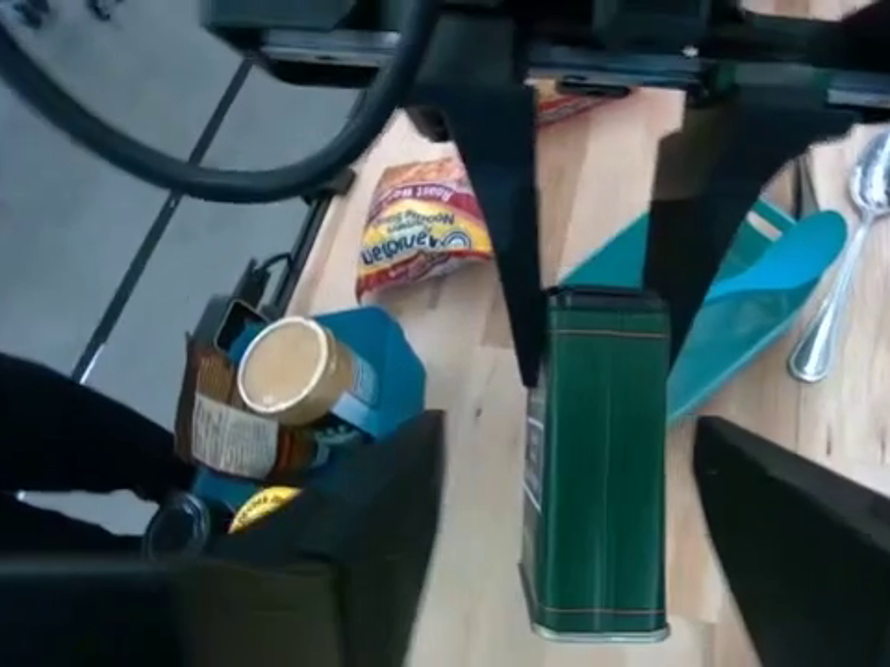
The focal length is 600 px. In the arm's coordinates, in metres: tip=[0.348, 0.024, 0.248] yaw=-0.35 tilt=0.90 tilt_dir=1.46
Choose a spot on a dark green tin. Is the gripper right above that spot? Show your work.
Dark green tin: at (592, 564)
Spot straight below the gripper: (604, 483)
Gap right in the picture ~ -0.005 m
Gap up in the picture ~ -0.017 m
Picture right, in the arm's axes = (cos(yaw), sin(yaw)) = (cos(-0.35), sin(-0.35)) = (0.939, -0.343)
Picture up, in the arm's axes = (-sin(yaw), cos(yaw)) = (0.343, 0.939)
Move = gap right * picture right + gap up * picture up = -0.005 * (0.939, -0.343) + (-0.017) * (0.343, 0.939) = (-0.011, -0.014) m
Target = tip + move = (0.348, 0.024) + (-0.011, -0.014) = (0.337, 0.010) m
Distance to move = sqrt((-0.011)**2 + (-0.014)**2) = 0.018 m
Lined up (within 0.02 m)? 0.018 < 0.02, so yes
